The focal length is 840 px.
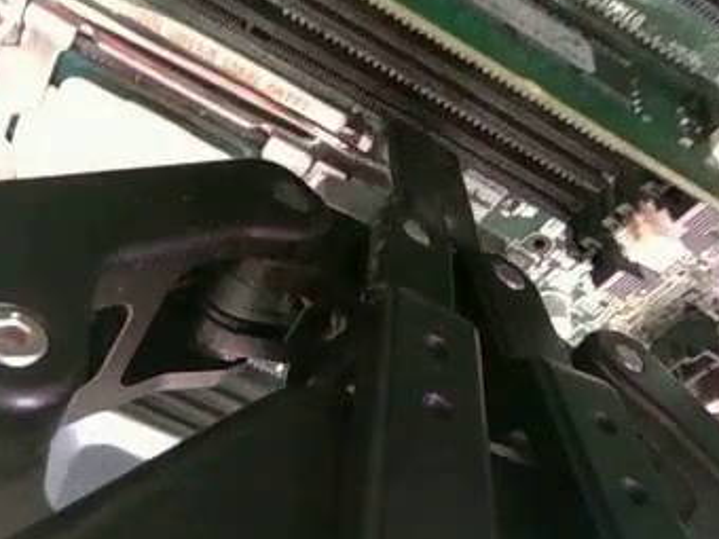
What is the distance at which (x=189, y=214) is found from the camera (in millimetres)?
98

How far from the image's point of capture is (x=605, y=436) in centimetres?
9.0

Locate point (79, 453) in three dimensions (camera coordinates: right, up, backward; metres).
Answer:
(-0.079, -0.051, -0.237)

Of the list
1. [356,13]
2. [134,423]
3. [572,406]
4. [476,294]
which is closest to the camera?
[572,406]

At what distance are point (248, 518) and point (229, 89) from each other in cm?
10.4

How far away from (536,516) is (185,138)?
0.342 ft

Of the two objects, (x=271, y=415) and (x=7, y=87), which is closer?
(x=271, y=415)

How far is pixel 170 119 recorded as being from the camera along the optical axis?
0.159 m

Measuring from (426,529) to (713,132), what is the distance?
0.094m

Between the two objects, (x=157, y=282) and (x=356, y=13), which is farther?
(x=356, y=13)

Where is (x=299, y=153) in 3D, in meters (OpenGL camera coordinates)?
(-0.012, 0.023, -0.164)

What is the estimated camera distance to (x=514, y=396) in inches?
4.04

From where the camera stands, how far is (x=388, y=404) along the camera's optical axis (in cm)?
8.0

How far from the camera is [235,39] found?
150 millimetres

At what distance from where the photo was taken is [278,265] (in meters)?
0.111

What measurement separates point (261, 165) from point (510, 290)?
1.60 inches

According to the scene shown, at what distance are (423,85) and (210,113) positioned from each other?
0.042 m

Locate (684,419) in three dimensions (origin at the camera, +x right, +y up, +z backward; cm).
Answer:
(4.2, -2.0, -11.1)

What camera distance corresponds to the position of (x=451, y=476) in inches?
2.96

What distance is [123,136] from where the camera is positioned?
0.535 ft

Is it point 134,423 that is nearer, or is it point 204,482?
point 204,482

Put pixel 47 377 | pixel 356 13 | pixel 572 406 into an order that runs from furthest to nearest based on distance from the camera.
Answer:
1. pixel 356 13
2. pixel 572 406
3. pixel 47 377
